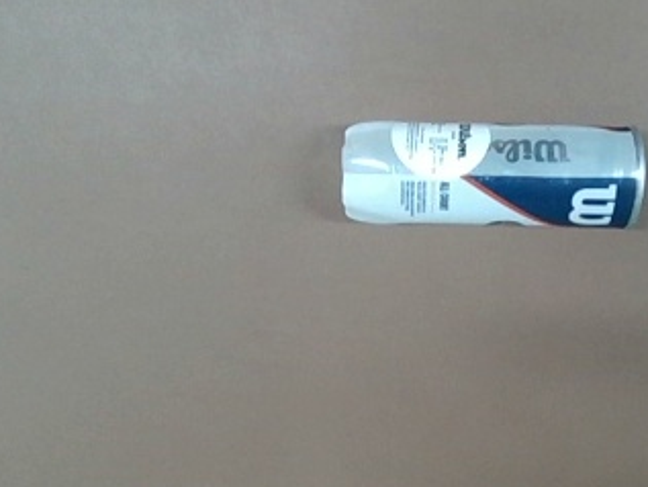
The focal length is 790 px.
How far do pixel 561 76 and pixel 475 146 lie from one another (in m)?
0.108

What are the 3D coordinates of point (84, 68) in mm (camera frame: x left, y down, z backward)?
(183, -135, -639)

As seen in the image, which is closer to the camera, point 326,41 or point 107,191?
point 326,41

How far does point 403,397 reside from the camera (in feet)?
2.141

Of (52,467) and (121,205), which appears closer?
(121,205)

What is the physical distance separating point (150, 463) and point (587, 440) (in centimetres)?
37.0

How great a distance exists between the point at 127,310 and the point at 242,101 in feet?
0.639

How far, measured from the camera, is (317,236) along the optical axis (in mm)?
639

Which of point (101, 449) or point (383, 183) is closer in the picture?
point (383, 183)

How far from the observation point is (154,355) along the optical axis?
672 millimetres

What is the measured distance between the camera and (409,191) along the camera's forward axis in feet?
1.813

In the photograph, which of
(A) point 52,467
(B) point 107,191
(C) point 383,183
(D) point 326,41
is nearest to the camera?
(C) point 383,183

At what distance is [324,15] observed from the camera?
610 millimetres

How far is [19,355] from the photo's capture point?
68.6 centimetres

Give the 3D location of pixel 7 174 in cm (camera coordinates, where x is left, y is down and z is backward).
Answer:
(24.9, -5.4, -66.1)

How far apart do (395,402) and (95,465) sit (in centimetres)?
26.2

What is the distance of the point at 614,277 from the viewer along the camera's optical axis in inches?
24.19

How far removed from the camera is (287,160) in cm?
63.2

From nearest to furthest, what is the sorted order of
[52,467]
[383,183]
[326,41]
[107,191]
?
[383,183] < [326,41] < [107,191] < [52,467]

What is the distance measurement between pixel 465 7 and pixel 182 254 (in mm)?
295

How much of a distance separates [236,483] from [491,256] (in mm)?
290

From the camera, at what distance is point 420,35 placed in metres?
0.603

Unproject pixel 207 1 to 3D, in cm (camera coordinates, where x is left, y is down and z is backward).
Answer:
(8.7, -18.4, -61.9)
